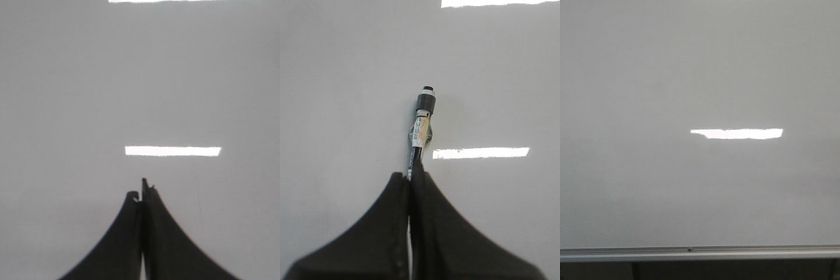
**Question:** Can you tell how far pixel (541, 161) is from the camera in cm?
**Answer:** Approximately 37.7 cm.

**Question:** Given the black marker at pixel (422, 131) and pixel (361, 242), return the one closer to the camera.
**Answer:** Pixel (361, 242).

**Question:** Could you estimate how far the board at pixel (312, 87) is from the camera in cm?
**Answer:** Approximately 38.5 cm.

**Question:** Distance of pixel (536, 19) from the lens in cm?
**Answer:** Approximately 40.3 cm.

